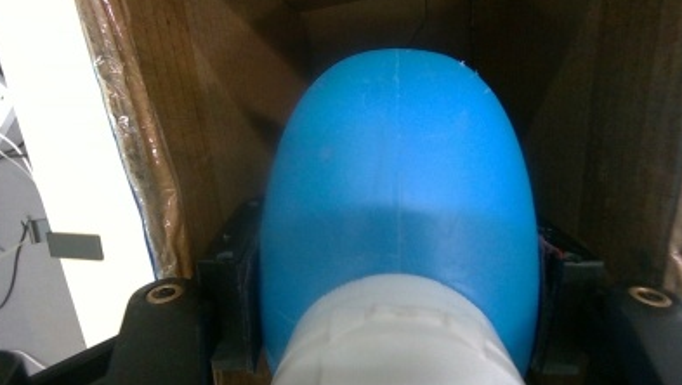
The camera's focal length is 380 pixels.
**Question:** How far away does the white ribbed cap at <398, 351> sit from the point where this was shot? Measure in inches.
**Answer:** Approx. 2.1in

